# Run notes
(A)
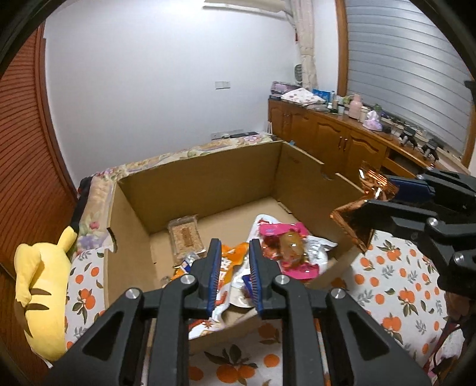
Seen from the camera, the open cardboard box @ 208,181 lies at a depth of 311 millimetres.
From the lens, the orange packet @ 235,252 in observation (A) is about 256 millimetres away.
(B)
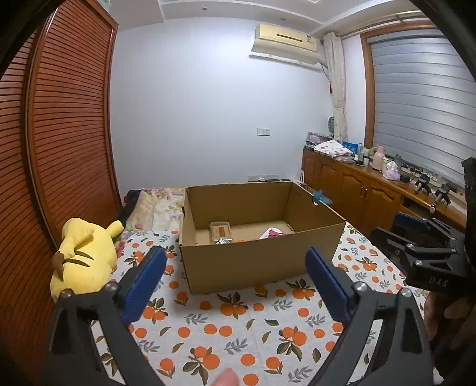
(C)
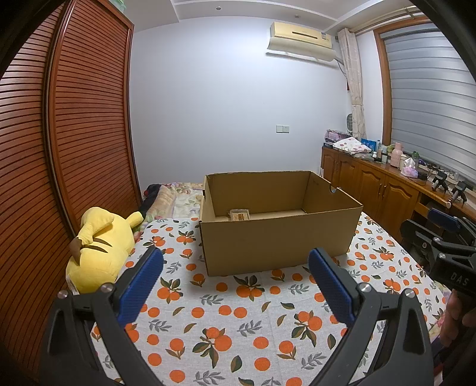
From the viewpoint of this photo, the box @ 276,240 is 291 millimetres away.
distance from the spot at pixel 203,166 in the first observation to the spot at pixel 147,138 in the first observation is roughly 1801 millimetres
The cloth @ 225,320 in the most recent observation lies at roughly 228 millimetres from the camera.
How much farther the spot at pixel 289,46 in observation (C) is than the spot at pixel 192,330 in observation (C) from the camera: 1311 millimetres.
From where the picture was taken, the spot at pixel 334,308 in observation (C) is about 64 millimetres away.
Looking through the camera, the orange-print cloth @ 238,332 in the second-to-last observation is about 227 millimetres away.
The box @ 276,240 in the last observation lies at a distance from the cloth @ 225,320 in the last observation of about 153 millimetres.
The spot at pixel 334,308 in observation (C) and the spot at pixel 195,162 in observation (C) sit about 2237 millimetres from each other.
